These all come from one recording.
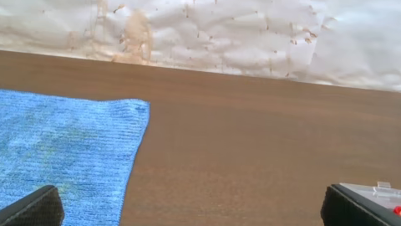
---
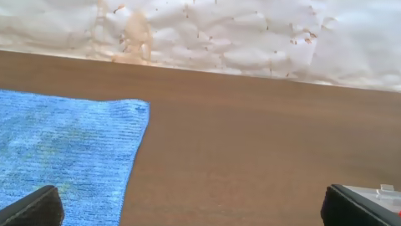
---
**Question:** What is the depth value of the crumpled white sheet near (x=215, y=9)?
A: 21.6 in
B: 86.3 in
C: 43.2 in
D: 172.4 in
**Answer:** A

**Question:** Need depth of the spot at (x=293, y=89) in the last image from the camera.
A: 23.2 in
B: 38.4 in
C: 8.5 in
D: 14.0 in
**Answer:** A

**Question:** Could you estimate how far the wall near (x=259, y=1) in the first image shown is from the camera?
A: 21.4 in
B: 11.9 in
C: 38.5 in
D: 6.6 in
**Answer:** A

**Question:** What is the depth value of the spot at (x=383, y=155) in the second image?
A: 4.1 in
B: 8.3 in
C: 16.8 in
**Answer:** C

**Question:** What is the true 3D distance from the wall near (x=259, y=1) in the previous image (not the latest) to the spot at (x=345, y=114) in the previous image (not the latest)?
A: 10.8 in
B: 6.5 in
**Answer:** A

